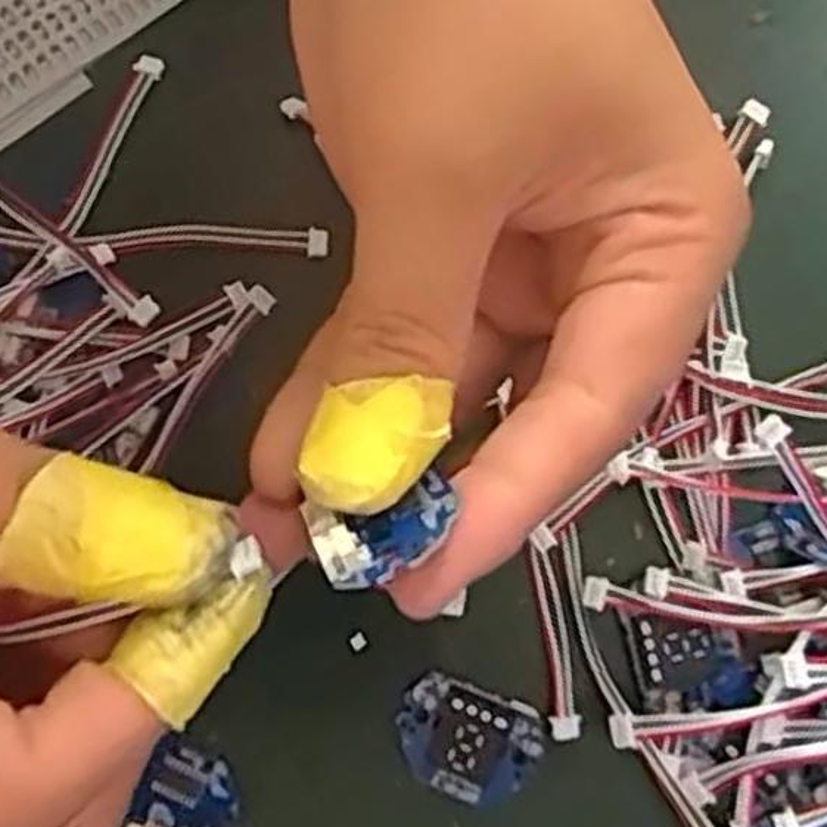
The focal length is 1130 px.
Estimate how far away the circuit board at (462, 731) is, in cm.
23.7
